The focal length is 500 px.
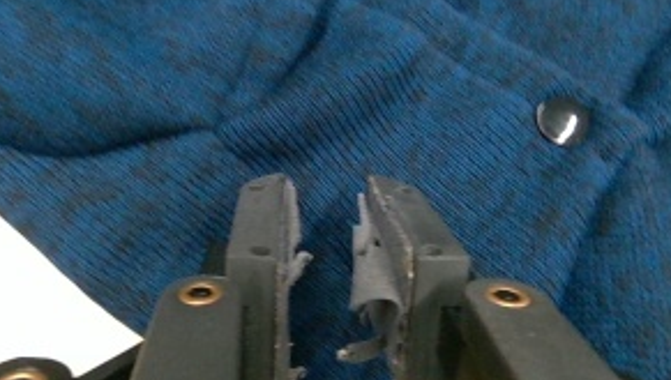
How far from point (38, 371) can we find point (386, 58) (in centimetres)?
11.0

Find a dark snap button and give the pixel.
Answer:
[561, 120]

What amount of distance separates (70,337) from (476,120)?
115 mm

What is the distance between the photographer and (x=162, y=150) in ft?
0.347

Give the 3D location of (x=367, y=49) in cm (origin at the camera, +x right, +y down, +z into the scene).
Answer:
(0.8, -3.8, 13.7)

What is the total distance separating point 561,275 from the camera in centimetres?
10.2

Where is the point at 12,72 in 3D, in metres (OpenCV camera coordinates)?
(-0.081, -0.029, 0.117)

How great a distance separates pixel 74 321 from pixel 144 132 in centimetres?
4.9

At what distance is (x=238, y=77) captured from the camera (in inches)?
4.85

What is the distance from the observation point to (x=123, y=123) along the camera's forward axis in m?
0.111

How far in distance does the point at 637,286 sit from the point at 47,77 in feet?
0.457

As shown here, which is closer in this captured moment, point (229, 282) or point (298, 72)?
point (229, 282)

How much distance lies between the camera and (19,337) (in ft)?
0.364

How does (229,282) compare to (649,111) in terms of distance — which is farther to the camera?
(649,111)

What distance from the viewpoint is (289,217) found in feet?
0.314

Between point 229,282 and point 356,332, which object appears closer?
point 229,282

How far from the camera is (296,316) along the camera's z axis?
0.099 m

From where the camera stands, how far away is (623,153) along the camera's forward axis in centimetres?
12.7
